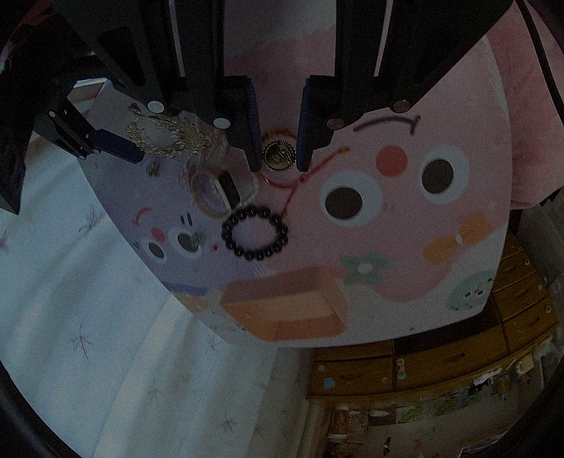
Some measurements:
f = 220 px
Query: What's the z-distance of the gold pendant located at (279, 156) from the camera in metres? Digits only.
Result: 0.124
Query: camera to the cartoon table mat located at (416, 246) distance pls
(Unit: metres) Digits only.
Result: 0.237
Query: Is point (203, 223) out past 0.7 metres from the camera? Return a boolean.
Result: false
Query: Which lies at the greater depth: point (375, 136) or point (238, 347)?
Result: point (238, 347)
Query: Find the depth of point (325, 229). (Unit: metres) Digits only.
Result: 0.253
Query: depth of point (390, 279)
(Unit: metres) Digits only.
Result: 0.276
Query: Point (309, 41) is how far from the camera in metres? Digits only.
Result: 0.146
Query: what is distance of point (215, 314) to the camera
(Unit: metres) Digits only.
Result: 0.448
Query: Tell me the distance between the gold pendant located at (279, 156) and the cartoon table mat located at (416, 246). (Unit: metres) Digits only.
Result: 0.216
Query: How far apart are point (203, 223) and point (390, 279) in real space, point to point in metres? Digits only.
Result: 0.280
